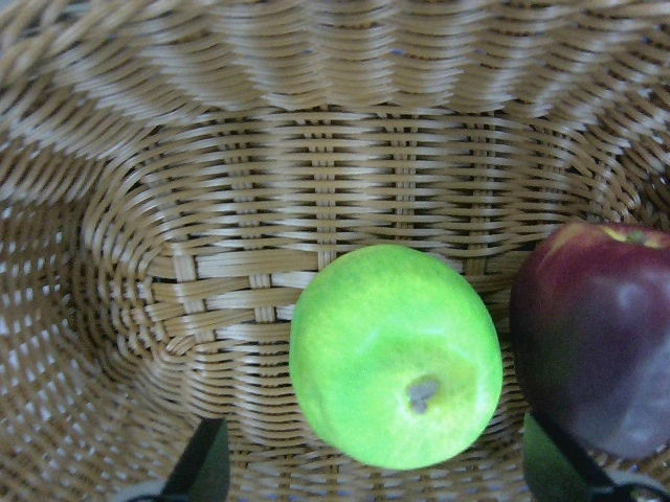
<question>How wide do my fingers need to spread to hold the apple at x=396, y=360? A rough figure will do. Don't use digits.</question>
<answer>seven centimetres</answer>
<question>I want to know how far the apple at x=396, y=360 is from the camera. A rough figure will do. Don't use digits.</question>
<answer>fifteen centimetres</answer>
